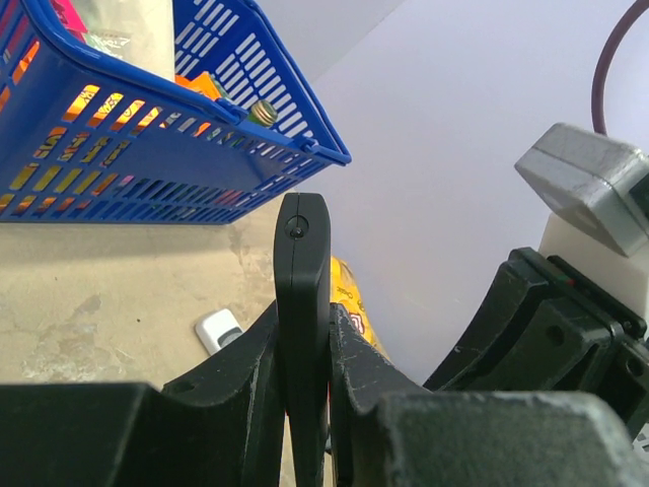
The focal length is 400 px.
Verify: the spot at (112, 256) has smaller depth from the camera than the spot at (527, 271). No.
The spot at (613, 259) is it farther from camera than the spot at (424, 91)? No.
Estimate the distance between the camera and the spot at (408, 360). 826 millimeters.
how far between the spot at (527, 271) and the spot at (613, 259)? 31 millimeters.
